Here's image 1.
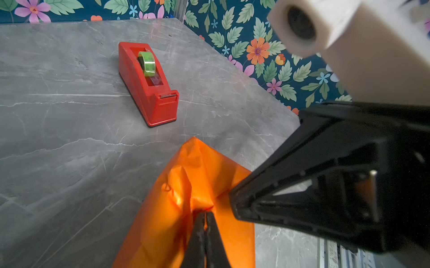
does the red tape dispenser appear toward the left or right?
left
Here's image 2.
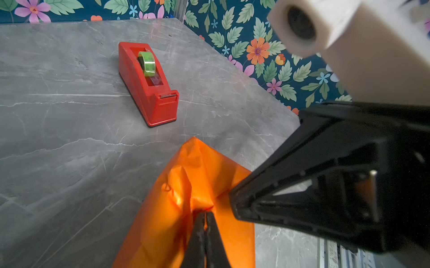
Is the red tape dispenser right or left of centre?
left
